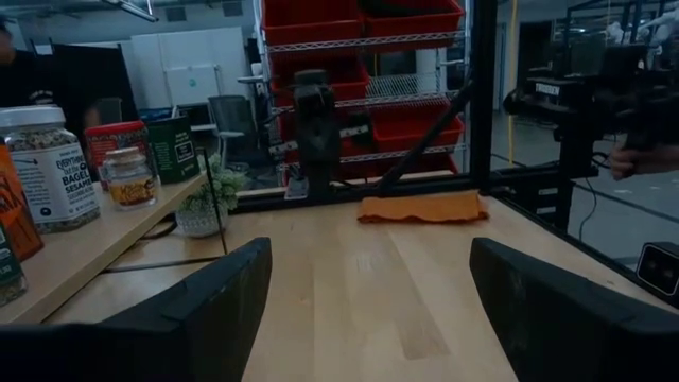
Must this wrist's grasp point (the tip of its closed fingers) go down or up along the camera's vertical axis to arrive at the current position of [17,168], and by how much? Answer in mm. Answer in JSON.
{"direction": "up", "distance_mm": 41}

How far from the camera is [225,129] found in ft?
11.349

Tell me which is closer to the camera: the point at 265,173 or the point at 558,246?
the point at 558,246

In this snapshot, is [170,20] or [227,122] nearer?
[227,122]

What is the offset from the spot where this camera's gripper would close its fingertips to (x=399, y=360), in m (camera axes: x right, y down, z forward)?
(0.044, 0.136, 0.210)

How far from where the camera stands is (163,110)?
4.847 meters

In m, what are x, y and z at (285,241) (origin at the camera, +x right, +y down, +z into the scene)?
(-0.097, 0.081, 0.594)

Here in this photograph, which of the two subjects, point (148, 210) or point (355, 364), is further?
point (148, 210)

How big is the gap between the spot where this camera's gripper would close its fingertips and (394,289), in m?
0.343

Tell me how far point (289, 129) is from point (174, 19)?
12.246 feet

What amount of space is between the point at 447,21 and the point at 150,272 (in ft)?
6.862

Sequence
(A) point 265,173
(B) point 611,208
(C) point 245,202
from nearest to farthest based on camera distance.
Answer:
1. (C) point 245,202
2. (B) point 611,208
3. (A) point 265,173

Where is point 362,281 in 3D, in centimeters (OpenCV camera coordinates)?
(2.7, 11.6, 45.5)

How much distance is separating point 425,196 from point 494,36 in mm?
344

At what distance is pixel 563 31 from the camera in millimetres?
4685

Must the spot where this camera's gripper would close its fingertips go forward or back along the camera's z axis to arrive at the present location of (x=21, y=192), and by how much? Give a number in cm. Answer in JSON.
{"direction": "forward", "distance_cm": 14.7}

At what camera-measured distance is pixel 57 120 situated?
294 mm

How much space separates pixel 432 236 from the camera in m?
0.569

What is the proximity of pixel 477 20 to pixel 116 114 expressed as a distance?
12.343 feet

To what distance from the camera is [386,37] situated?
6.651 feet

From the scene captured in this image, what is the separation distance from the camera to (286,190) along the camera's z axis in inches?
32.37

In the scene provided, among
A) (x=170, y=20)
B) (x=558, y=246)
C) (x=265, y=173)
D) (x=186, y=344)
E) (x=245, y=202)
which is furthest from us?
(x=170, y=20)

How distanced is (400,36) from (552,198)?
1573 mm

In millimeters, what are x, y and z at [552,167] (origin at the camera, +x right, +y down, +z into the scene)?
(497, -64, 806)

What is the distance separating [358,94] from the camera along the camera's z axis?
6.824 feet

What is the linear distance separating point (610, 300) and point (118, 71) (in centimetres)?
468.0

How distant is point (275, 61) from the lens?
2.011 metres
